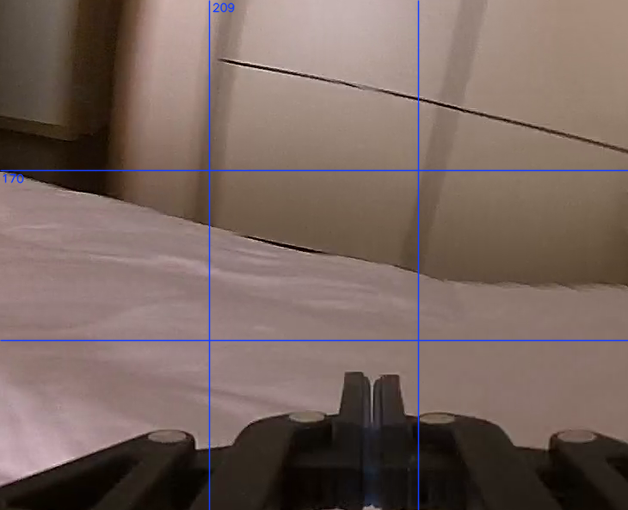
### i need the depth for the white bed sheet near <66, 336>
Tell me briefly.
I'd say 0.92 meters.

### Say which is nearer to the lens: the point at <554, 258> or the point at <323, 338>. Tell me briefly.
That would be the point at <323, 338>.

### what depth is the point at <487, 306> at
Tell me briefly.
Roughly 1.17 meters.

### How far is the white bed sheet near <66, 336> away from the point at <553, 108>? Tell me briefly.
I'd say 1.66 meters.

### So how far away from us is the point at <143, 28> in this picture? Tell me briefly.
2.11 meters or so.

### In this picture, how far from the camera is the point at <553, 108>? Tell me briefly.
About 1.95 meters from the camera.

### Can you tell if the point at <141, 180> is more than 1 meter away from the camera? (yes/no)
yes

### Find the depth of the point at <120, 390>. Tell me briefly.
Close to 0.83 meters.

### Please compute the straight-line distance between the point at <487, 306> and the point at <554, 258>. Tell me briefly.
It's about 1.09 meters.

